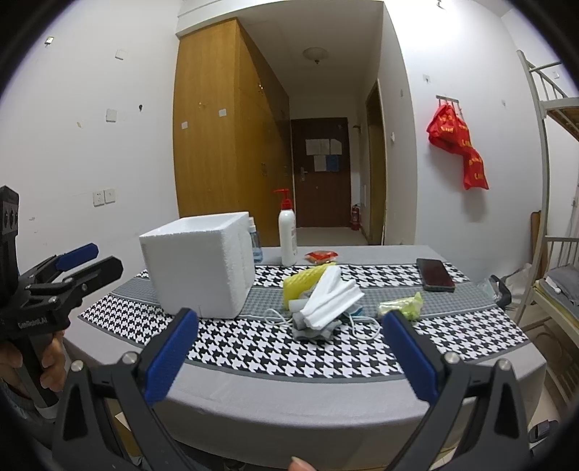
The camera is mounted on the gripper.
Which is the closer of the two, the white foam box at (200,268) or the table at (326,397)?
The table.
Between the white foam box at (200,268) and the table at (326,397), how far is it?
About 10.5in.
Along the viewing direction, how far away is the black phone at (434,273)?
About 17.5in.
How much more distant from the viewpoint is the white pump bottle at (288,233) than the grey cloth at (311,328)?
About 9.4in.
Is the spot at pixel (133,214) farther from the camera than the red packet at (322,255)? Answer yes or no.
Yes.
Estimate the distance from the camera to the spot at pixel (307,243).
About 130.1in.
